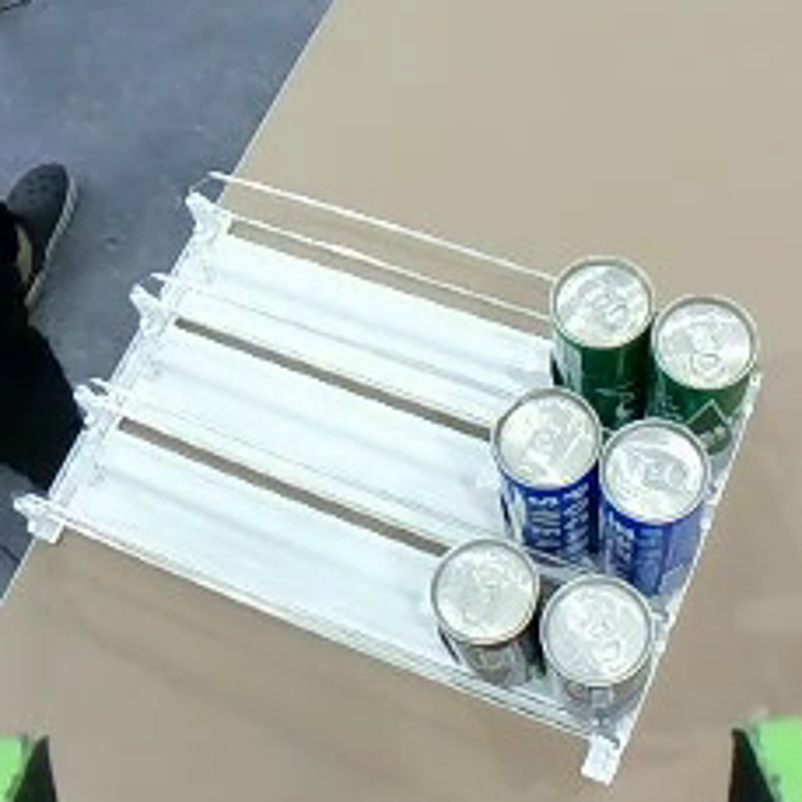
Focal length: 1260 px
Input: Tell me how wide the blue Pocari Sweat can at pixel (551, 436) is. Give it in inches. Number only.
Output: 1.7
